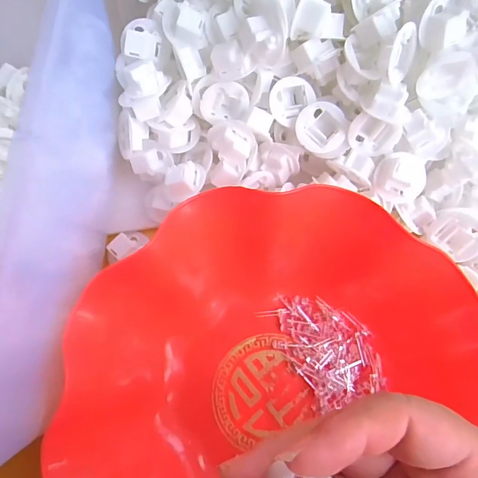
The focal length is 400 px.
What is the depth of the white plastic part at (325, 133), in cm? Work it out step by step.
Edge pixels: (322, 101), (322, 158)
Actual size: about 3.8 cm
Size in the image = 158 - 101 = 57 px
Distance = focal length * actual size / size in the image = 400 * 3.8 / 57 = 26.7 cm
